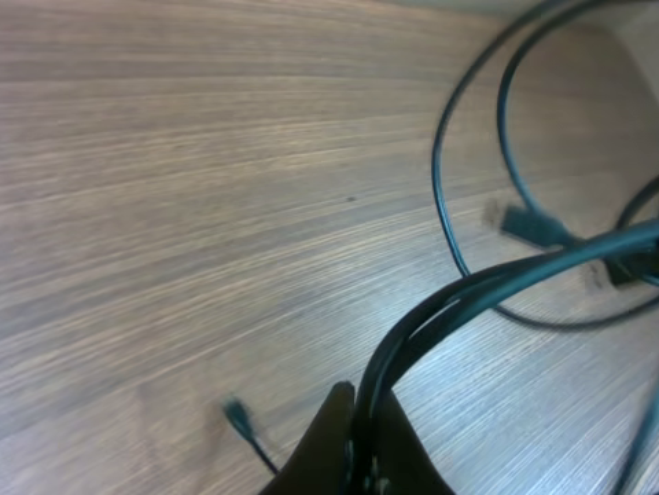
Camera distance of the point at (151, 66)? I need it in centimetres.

About 30.8 cm.

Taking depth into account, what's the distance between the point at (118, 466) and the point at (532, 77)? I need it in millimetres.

About 602 mm.

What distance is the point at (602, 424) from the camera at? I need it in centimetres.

About 38.1 cm.

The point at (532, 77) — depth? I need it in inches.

About 22.2 in.

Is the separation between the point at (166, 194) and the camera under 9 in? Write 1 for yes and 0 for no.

0

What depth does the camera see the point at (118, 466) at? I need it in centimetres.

About 21.8 cm.

